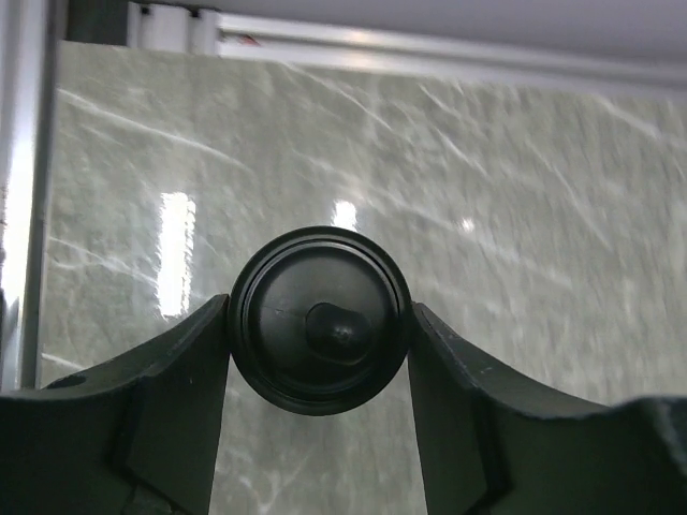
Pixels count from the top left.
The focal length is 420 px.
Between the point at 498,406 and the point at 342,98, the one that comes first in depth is the point at 498,406.
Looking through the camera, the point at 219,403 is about 12.5 centimetres away.
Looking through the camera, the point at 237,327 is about 13.1 centimetres away.
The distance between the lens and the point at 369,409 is 24.6 centimetres.
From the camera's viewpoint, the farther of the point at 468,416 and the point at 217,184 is the point at 217,184.
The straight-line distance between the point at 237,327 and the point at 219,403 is 2.3 centimetres.
